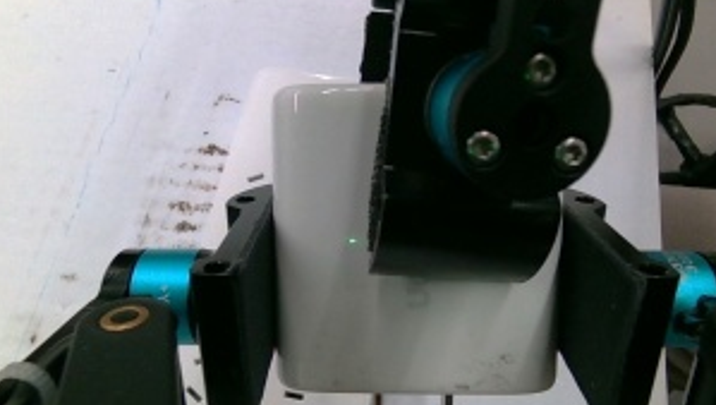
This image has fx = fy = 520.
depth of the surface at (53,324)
About 246 mm.
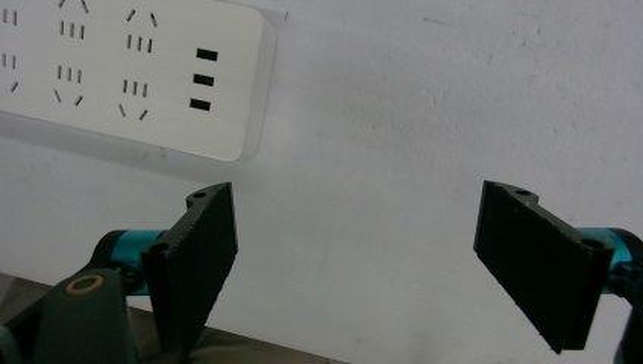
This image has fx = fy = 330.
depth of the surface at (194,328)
About 75 mm.
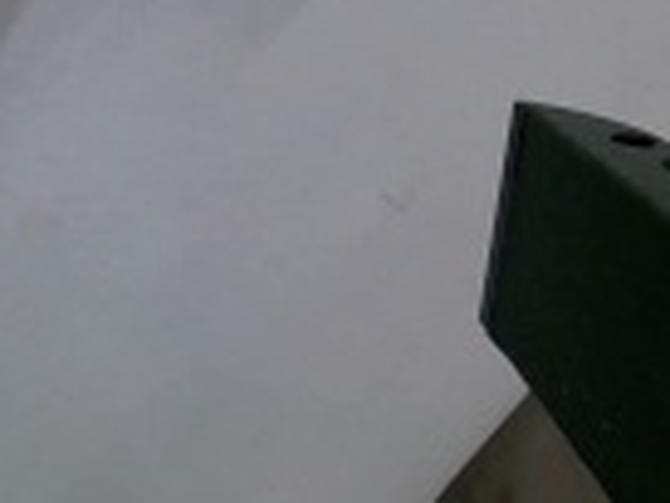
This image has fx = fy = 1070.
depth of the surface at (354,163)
About 251 mm.
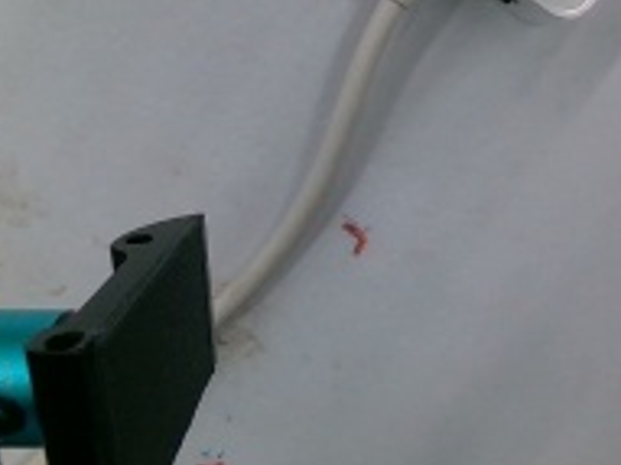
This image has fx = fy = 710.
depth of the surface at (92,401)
About 74 mm.
